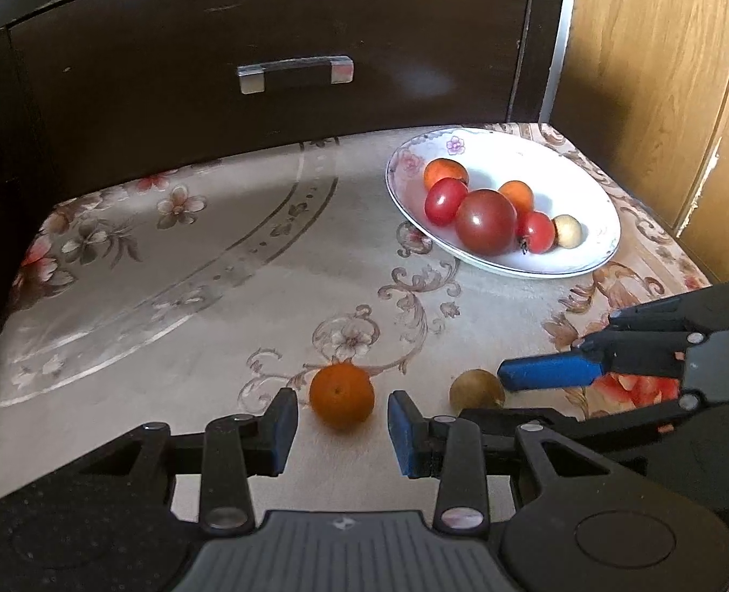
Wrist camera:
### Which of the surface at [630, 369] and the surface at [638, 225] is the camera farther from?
The surface at [638, 225]

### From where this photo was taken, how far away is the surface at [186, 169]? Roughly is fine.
12 inches

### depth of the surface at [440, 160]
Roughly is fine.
11 inches

